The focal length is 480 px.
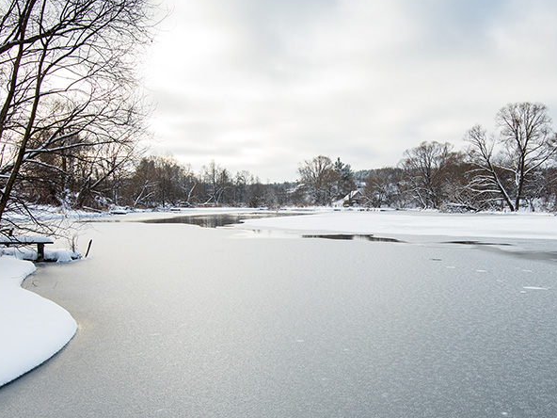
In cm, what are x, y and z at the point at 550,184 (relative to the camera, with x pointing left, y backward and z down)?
(-2964, -4845, -282)

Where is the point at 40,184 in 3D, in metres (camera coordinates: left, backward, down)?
(5.44, -13.43, -0.45)

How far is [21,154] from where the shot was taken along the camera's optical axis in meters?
12.1

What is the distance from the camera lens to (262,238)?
69.1 ft

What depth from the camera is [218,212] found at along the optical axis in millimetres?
74222

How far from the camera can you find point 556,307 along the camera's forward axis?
6.31m

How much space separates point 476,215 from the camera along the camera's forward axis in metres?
36.7

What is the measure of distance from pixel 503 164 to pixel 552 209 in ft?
25.8

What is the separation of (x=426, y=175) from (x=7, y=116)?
63936mm

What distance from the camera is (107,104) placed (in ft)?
41.8

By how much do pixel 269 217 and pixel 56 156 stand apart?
30.3 metres

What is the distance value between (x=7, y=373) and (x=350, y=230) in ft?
70.4

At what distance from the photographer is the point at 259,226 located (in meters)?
31.1

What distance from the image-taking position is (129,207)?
3373 inches

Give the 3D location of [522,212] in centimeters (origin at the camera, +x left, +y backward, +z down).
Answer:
(-2300, -4217, 16)

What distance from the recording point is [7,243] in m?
13.9

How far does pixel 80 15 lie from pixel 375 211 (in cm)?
4415

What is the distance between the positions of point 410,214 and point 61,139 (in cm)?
3893
